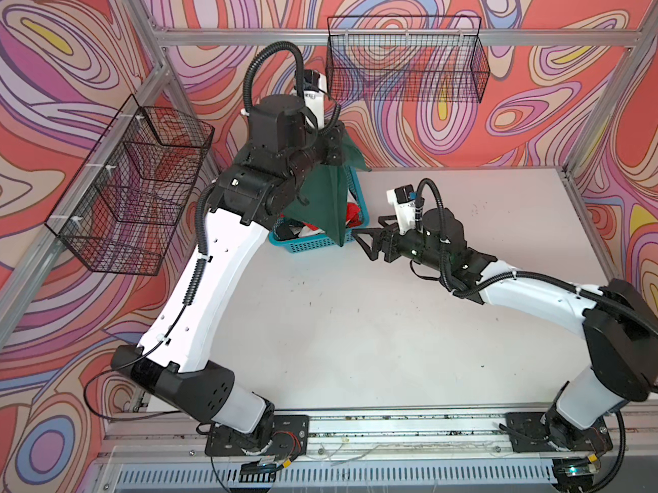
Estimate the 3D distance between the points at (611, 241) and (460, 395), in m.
0.647
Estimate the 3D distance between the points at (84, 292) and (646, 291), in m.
1.263
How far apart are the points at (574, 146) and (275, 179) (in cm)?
112.5
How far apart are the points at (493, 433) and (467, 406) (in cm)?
6.7
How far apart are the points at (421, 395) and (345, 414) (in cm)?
16.5
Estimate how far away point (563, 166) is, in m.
1.290
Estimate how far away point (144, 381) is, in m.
0.445
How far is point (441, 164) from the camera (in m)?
1.287
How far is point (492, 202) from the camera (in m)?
1.165
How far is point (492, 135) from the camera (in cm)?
119.8
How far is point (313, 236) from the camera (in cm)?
95.4
